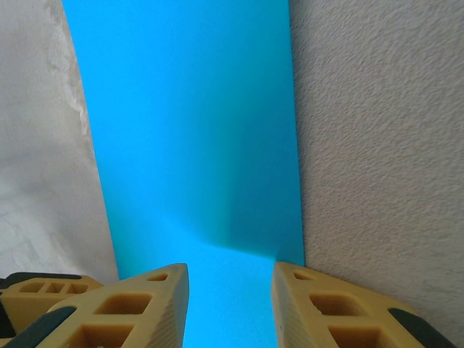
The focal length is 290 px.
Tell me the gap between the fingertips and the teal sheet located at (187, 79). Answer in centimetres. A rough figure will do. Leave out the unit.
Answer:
6
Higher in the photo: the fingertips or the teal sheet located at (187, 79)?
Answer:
the teal sheet located at (187, 79)
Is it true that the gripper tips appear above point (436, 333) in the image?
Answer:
yes
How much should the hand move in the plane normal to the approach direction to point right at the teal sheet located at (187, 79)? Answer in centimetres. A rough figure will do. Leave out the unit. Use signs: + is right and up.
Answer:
-1, 6
